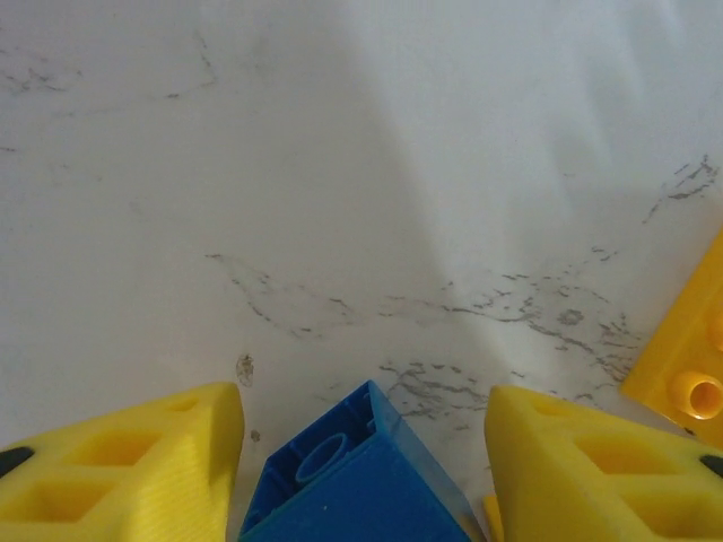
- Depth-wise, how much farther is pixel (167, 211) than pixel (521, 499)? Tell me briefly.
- 0.026 m behind.
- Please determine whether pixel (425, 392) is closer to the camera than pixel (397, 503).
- No.
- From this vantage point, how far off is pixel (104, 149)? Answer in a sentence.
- It's about 0.101 m away.
